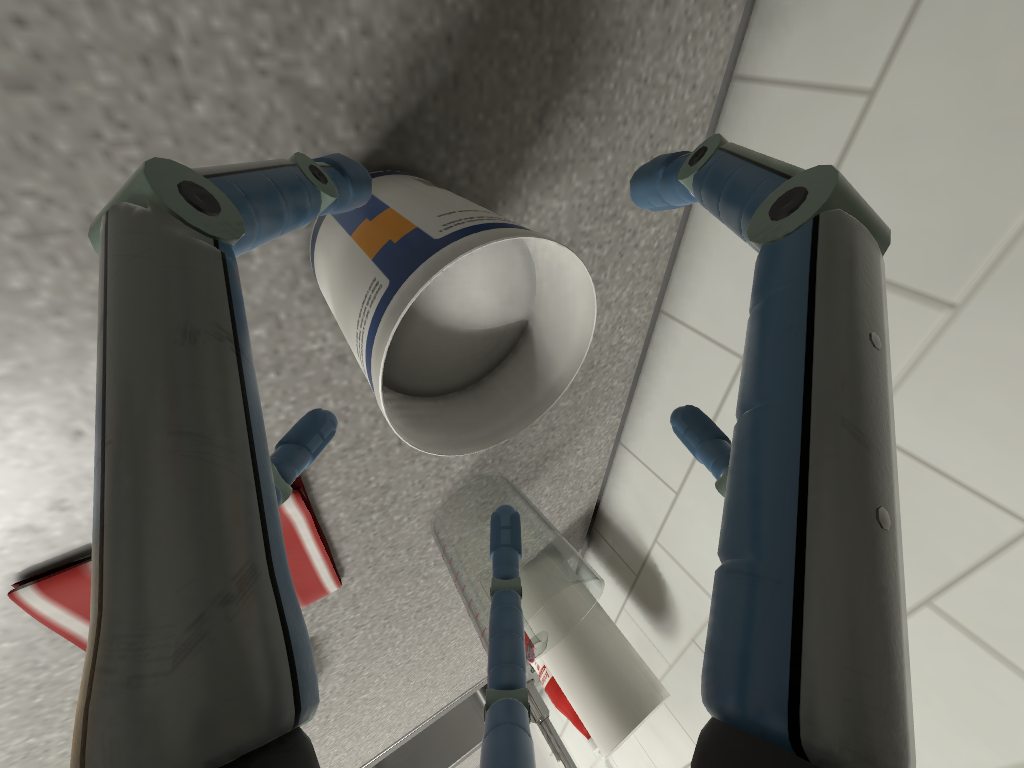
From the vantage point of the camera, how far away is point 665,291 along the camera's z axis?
43.7 centimetres

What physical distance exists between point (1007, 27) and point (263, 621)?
0.378 metres

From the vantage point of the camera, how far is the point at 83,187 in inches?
6.76

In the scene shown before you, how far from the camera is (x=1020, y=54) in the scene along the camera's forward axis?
213 mm

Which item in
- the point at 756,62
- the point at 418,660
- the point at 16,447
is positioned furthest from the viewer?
the point at 418,660

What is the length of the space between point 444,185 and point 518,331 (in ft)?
0.325

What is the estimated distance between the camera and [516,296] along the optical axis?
0.222 metres

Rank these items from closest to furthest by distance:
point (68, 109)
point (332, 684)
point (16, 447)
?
point (68, 109), point (16, 447), point (332, 684)

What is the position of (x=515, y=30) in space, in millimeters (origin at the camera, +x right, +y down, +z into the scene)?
(2, -187, 227)

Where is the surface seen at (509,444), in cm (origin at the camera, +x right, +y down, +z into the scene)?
(-0.3, 6.2, 44.1)

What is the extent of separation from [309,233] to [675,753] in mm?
917

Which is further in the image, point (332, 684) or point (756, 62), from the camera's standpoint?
point (332, 684)

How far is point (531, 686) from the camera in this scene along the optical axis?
1058 millimetres

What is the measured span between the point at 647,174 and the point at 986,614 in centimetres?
39.9

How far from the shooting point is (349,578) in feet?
1.369

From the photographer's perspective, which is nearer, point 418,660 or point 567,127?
point 567,127

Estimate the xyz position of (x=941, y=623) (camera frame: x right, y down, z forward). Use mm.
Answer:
(321, 179, 320)

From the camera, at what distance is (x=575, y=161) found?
0.964 feet

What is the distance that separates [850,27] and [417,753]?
155.0 centimetres

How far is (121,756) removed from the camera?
29 millimetres

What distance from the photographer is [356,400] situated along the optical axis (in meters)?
0.304

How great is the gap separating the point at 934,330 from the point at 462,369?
0.299 metres

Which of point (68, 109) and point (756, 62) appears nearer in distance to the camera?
point (68, 109)
